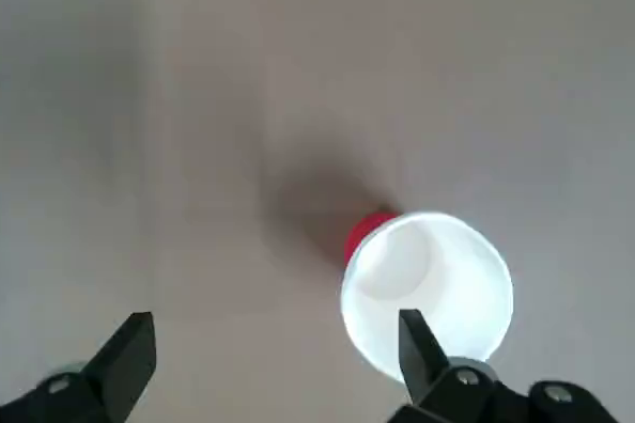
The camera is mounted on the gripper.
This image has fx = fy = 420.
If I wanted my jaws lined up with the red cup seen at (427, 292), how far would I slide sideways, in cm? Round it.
right 8 centimeters
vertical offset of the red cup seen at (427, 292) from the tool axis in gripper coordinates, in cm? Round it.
down 3 centimeters
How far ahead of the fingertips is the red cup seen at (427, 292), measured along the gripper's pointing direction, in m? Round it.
approx. 0.09 meters
